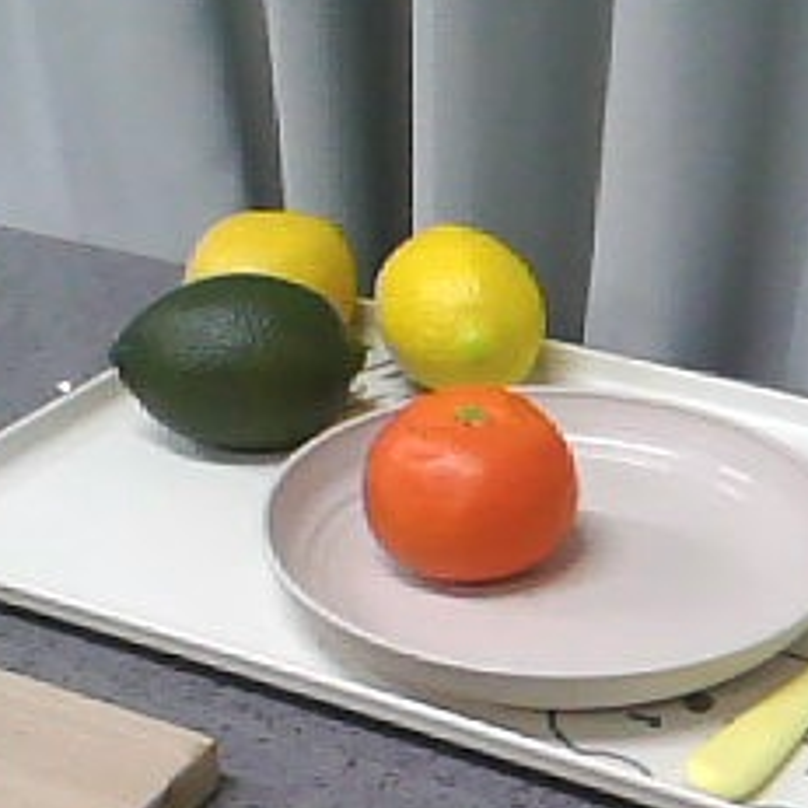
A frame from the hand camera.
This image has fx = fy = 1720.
To pick up the orange at (x=470, y=470), how wide is it across? Roughly is fine. Use a full sentence.
Answer: The real width of the orange at (x=470, y=470) is roughly 70mm.
What is the distance between the camera and the plate at (x=711, y=547)? Roughly is fine. Use a full sentence.
Answer: From where the picture was taken, the plate at (x=711, y=547) is about 613mm away.
What distance separates the tray at (x=82, y=519) from the camera? Roughly is fine. Use a full sentence.
Answer: The camera sees the tray at (x=82, y=519) at a depth of 608mm.
